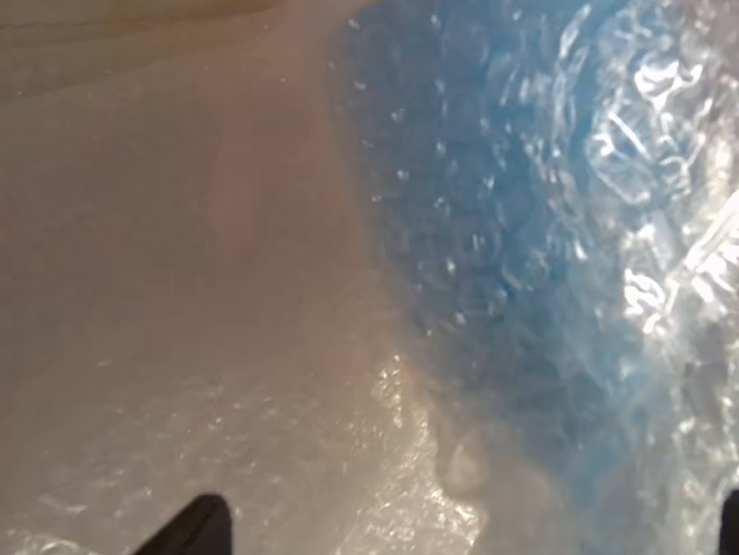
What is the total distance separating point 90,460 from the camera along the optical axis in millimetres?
220

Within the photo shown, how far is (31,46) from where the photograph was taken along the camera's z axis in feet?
0.796

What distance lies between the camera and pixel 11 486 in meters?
0.208

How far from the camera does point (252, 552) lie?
0.243 metres

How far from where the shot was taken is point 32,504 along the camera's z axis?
210 millimetres

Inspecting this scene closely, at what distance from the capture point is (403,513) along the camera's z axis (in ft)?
0.932

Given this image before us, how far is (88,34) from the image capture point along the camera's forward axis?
257 millimetres

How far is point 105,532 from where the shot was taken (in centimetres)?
21.8
